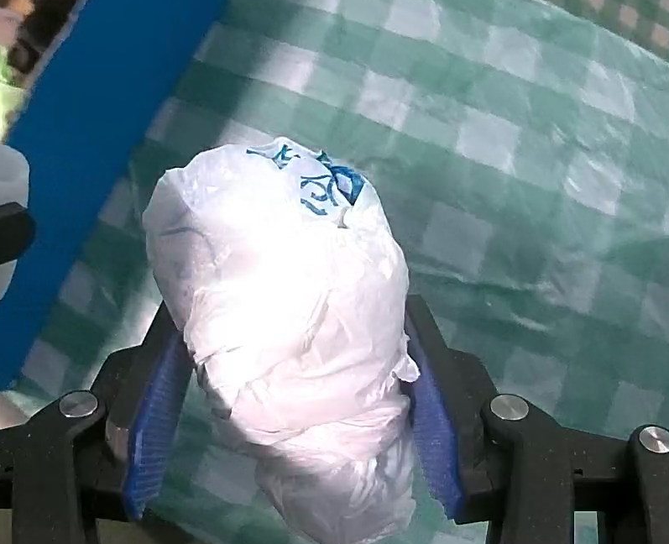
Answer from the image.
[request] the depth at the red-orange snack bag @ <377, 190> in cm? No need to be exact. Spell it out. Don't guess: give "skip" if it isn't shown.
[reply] skip
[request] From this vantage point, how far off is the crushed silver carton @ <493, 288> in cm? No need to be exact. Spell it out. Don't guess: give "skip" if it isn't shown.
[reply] skip
[request] From where this photo was taken, how far away is the wadded white plastic bag @ <289, 306> in cm? No need to be exact. Spell it out. Don't guess: give "skip" if it isn't shown.
[reply] Nine centimetres.
